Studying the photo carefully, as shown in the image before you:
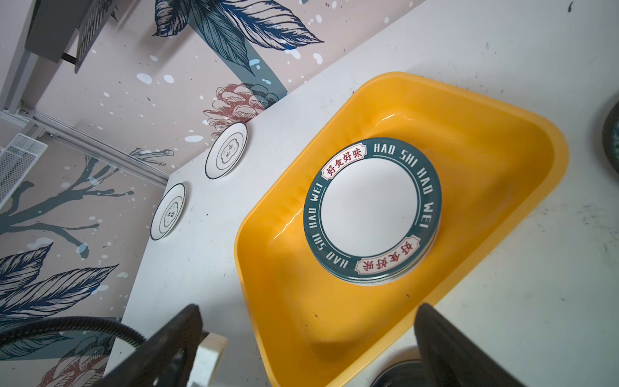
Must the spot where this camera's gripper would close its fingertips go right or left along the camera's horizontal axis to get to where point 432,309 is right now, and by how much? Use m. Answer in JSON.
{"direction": "right", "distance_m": 0.049}

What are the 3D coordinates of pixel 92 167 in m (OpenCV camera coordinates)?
(-0.714, -0.074, 0.715)

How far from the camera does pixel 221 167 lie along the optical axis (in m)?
0.63

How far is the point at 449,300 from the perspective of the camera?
0.755ft

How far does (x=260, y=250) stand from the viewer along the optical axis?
0.37m

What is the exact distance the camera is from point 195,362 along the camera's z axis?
19.0 centimetres

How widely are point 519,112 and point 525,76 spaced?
0.13 m

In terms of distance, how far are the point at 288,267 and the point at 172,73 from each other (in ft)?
1.80

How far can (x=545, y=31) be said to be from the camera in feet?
0.92

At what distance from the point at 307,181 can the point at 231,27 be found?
1.260 ft

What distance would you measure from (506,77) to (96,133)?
103.6 cm

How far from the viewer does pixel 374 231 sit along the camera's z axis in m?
0.27

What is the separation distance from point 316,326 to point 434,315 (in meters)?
0.25

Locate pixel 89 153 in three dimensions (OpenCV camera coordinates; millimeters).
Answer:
(-724, -115, 716)

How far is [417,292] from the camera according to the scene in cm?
24.9

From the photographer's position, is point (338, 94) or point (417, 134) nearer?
point (417, 134)

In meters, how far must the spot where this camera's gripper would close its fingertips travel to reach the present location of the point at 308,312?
0.24

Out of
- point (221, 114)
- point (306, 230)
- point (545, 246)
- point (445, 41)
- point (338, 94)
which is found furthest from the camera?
point (221, 114)

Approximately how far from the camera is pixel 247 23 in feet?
1.56

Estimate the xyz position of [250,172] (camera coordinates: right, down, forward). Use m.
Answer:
(-0.141, -0.045, 0.540)

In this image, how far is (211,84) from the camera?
0.58m

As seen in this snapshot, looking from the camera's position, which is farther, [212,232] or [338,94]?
[212,232]

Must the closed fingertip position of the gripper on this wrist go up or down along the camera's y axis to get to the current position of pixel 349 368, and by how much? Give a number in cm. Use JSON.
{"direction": "down", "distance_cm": 9.9}

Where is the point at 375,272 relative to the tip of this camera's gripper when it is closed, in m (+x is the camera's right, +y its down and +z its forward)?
(0.074, 0.034, 0.147)

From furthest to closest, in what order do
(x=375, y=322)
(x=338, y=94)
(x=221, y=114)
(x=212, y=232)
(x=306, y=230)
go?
(x=221, y=114), (x=212, y=232), (x=338, y=94), (x=306, y=230), (x=375, y=322)

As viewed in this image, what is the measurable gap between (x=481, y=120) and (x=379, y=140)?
0.11m
